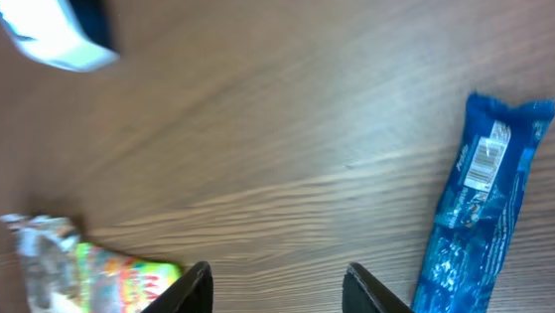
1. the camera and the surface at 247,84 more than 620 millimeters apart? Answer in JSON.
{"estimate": false}
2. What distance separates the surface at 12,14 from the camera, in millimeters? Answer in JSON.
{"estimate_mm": 373}
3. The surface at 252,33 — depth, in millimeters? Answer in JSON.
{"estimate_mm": 328}
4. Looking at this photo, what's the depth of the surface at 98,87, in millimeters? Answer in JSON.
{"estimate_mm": 432}
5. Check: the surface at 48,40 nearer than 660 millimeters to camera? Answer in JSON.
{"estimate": true}
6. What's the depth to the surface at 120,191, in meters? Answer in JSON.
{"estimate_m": 0.435}
